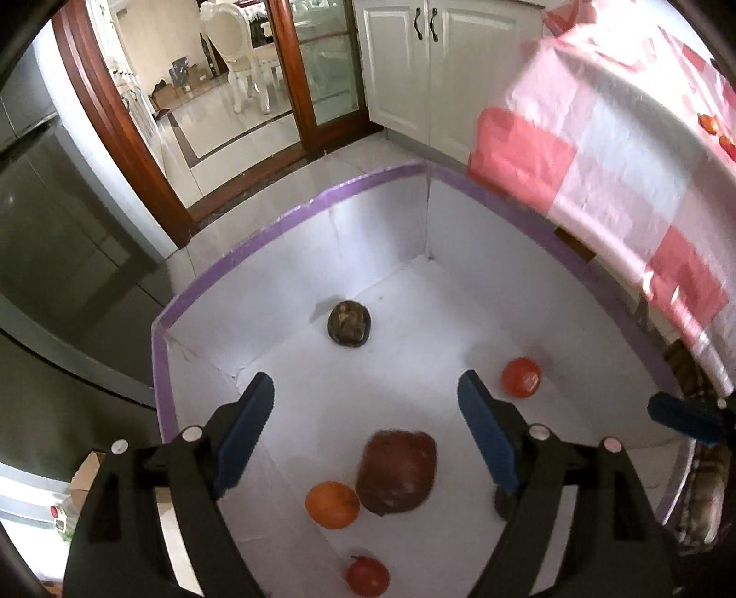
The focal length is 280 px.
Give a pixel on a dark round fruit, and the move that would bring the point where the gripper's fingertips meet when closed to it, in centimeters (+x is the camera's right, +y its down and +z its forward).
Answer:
(350, 322), offset (-1.4, -1.7, 11.2)

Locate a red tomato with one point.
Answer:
(367, 576)

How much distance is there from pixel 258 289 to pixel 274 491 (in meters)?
0.16

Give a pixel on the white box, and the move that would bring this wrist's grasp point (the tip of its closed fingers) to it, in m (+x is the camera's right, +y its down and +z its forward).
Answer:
(295, 221), offset (-0.050, -0.092, 0.060)

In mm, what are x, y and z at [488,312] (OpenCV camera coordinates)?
(117, 10, 254)

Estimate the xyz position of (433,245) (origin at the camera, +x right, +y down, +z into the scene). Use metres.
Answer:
(0.067, -0.056, 0.274)

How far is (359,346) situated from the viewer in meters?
0.25

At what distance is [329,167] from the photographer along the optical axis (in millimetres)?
1181

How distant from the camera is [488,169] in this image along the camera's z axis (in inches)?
4.42

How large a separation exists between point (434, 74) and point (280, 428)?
106.0 cm

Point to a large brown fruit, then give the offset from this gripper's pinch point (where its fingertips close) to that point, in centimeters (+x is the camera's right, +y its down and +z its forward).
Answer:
(398,472), offset (2.2, 7.9, 3.3)

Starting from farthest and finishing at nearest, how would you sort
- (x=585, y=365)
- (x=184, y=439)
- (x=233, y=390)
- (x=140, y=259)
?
1. (x=140, y=259)
2. (x=233, y=390)
3. (x=585, y=365)
4. (x=184, y=439)

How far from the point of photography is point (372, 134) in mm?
1333

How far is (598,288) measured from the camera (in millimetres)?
134

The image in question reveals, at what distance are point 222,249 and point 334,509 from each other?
3.494 feet

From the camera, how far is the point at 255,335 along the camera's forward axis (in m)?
0.23

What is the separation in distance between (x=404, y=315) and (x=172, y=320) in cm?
19.7

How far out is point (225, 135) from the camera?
1634mm

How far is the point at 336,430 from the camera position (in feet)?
0.71

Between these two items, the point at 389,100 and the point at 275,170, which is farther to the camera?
the point at 275,170

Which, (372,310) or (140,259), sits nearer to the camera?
(372,310)
